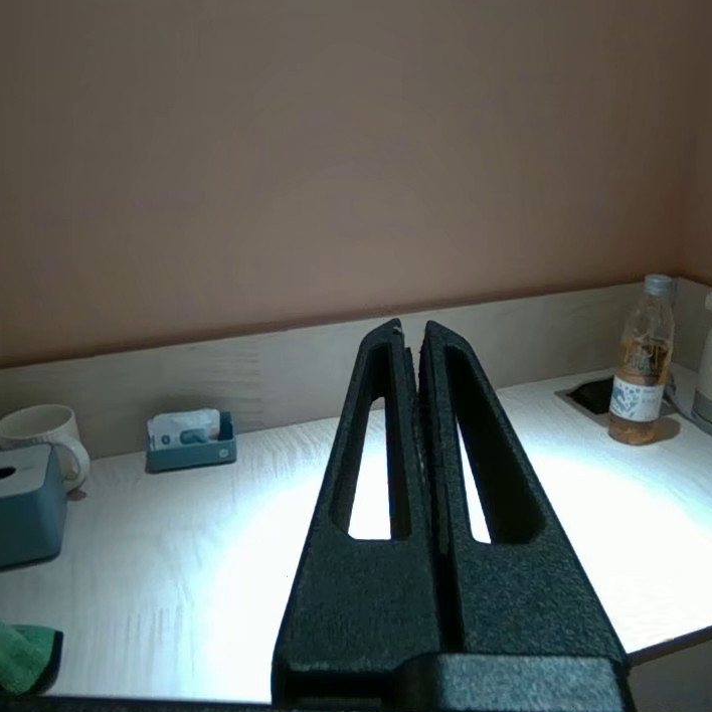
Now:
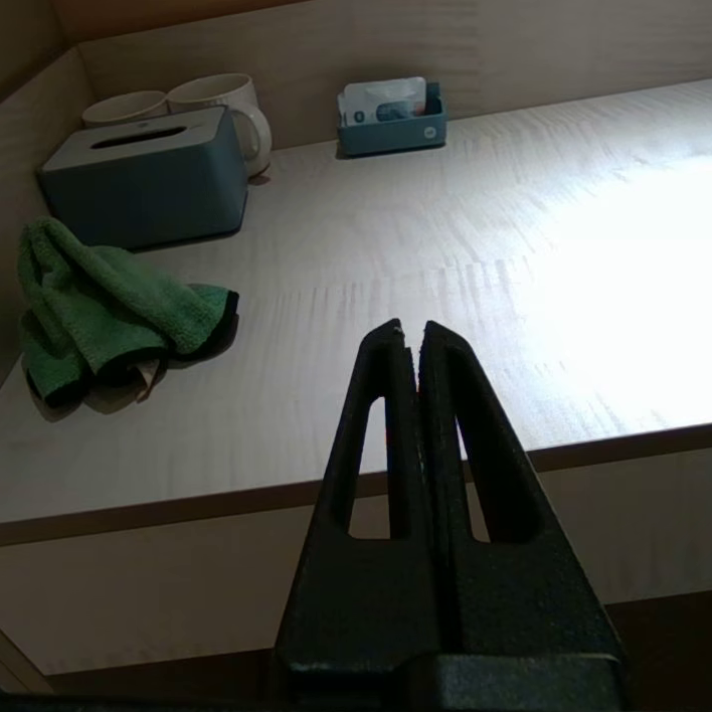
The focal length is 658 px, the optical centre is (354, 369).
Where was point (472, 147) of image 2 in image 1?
[257, 463]
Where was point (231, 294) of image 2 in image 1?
[57, 634]
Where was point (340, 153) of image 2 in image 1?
[148, 468]
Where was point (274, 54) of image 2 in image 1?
[93, 389]
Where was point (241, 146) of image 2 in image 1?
[63, 472]
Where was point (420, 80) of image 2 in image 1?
[215, 412]
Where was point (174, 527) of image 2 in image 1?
out of view
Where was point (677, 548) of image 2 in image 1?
out of view
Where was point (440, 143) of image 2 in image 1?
[232, 459]
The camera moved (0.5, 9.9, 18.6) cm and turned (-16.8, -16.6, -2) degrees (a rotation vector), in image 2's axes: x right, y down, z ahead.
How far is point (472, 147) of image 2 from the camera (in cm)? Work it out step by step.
In image 1: (257, 463)
Lens distortion: small
With the camera's turn undone = (257, 463) rotated by (16.8, 16.6, 2) degrees = (451, 267)
Disparity in y = 267 - 147 = 120 px
Pixels from centre = 267 - 369 = -102 px
Depth = (focal length * move down - pixels from centre * move ahead) / disparity = (658 * 9.9 - (-102) * 18.6) / 120 = (6514.2 - (-1897.2)) / 120 = 8411.4 / 120 = 70.1 cm
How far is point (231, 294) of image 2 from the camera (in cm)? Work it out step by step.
In image 1: (57, 634)
Lens distortion: small
With the camera's turn undone = (57, 634) rotated by (16.8, 16.6, 2) degrees = (273, 410)
Disparity in y = 410 - 294 = 116 px
Pixels from centre = 410 - 369 = 41 px
Depth = (focal length * move down - pixels from centre * move ahead) / disparity = (658 * 9.9 - 41 * 18.6) / 116 = (6514.2 - 762.6) / 116 = 5751.6 / 116 = 49.6 cm
